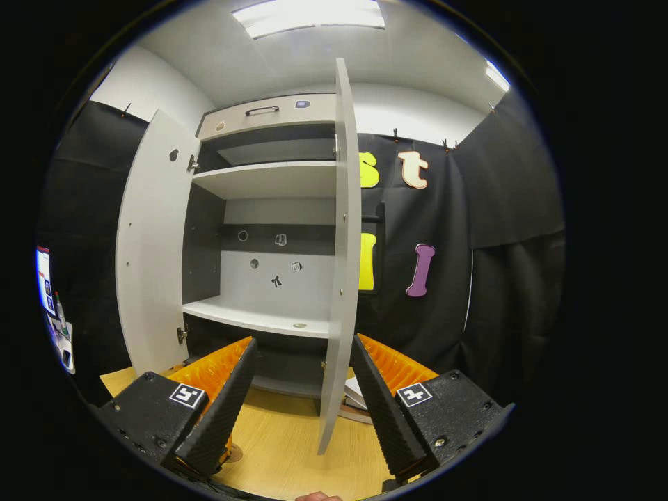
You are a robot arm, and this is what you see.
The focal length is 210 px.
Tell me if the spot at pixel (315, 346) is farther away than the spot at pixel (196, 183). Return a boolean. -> True
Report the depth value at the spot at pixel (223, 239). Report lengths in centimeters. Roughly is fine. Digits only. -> 80
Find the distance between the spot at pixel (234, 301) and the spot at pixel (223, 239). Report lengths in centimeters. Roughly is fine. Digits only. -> 30
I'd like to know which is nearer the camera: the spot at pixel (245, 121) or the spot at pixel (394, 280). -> spot at pixel (245, 121)
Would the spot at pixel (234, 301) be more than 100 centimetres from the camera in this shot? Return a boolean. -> False
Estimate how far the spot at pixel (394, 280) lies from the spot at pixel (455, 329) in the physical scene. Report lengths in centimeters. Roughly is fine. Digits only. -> 54
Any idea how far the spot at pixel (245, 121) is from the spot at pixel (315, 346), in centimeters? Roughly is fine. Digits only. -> 96
